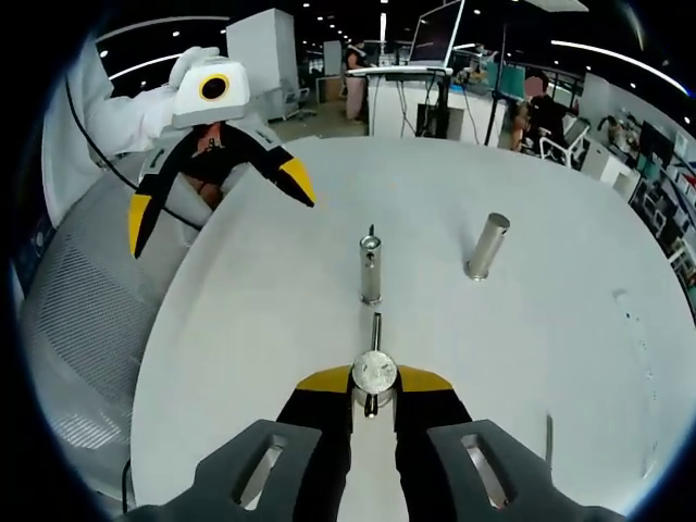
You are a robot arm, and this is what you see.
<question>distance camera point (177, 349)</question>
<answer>154mm</answer>
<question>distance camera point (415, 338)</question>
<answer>166mm</answer>
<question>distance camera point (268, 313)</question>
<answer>183mm</answer>
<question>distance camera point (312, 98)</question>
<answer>4165mm</answer>
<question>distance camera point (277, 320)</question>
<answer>178mm</answer>
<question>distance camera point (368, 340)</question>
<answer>166mm</answer>
